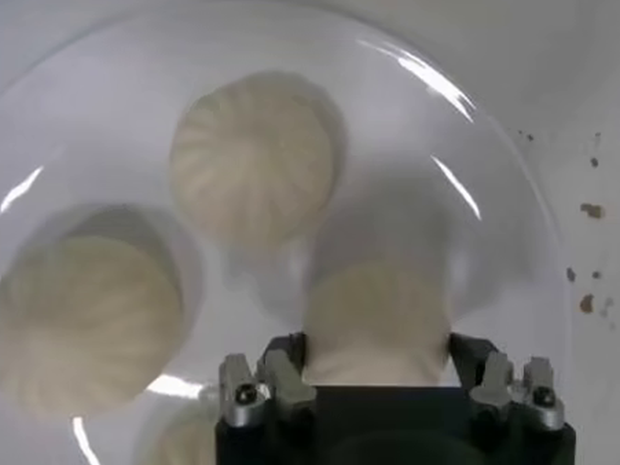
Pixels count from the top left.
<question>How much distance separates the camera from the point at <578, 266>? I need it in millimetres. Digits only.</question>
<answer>252</answer>
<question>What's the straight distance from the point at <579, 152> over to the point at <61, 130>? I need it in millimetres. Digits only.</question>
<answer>280</answer>
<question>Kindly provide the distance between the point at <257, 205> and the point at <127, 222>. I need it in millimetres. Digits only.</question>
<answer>67</answer>
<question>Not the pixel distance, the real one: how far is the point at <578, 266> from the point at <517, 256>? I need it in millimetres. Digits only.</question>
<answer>45</answer>
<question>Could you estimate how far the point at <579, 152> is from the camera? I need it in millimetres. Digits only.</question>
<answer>257</answer>
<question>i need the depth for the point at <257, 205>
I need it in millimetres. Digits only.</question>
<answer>227</answer>
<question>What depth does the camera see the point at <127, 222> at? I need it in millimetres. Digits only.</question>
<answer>238</answer>
